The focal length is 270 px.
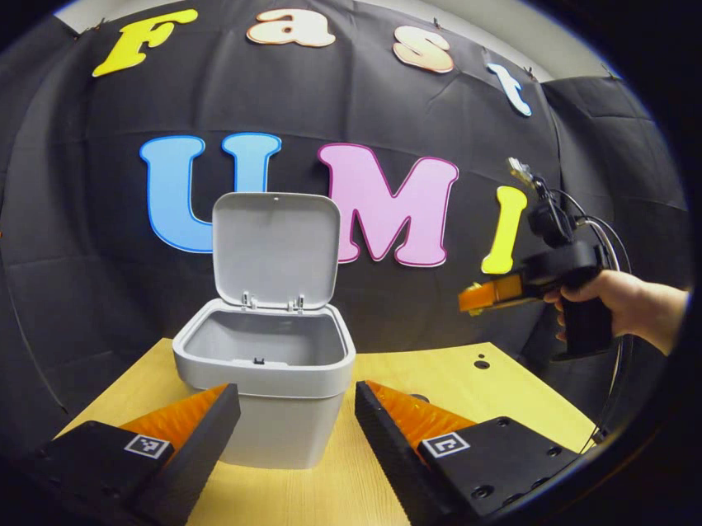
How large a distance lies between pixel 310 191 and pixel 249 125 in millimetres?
220

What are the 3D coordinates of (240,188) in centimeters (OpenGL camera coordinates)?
(-23.1, 18.4, -50.8)

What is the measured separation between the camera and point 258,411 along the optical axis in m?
0.24

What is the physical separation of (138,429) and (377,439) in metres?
0.11

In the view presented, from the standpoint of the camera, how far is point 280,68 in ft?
1.45

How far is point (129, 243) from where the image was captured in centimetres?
47.4

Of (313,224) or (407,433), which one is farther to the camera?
(313,224)

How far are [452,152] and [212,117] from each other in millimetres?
591

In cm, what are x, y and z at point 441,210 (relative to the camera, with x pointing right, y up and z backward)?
(23.7, 14.9, -63.9)

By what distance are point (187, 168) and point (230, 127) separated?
0.14 metres

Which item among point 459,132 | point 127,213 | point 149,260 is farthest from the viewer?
point 459,132

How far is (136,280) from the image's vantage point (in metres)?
0.52

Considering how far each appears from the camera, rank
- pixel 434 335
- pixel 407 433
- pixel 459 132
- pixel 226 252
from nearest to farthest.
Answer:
pixel 407 433
pixel 226 252
pixel 459 132
pixel 434 335

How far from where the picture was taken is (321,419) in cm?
26.1

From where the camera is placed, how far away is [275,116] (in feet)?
1.57

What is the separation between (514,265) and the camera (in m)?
0.78

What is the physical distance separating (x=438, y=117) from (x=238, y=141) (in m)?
0.51

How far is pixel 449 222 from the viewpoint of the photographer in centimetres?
65.8

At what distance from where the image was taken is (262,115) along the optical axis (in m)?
0.47

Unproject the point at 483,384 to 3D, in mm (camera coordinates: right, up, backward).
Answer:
(413, -394, -630)

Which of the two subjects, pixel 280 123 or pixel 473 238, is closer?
pixel 280 123

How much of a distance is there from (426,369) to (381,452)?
2.337 ft

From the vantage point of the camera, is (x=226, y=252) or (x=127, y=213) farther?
(x=127, y=213)
